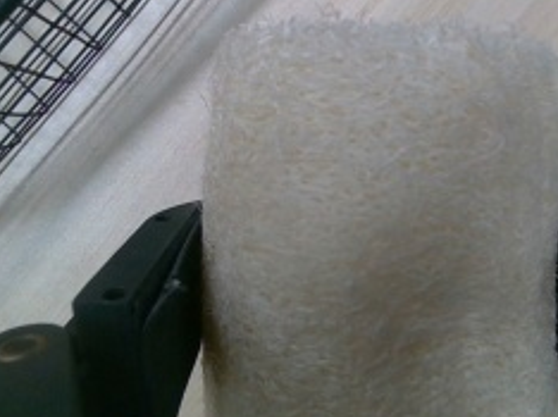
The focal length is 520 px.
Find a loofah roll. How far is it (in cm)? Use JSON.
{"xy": [389, 141], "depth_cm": 6.8}
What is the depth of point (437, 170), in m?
0.069
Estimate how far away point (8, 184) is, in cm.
16.9
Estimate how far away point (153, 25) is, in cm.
16.8
